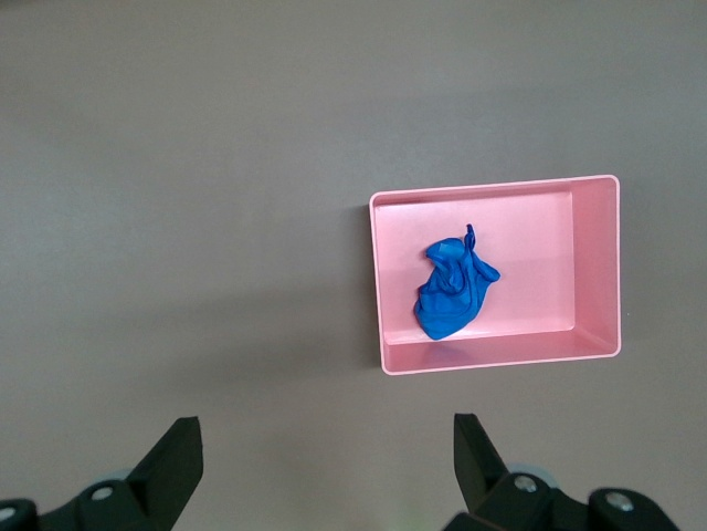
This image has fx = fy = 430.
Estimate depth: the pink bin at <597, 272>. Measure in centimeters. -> 59.9
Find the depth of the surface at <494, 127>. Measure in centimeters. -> 62.2
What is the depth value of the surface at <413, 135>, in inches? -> 24.5
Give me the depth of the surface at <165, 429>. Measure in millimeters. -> 680
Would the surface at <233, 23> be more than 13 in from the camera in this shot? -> Yes.
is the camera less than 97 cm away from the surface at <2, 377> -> Yes.
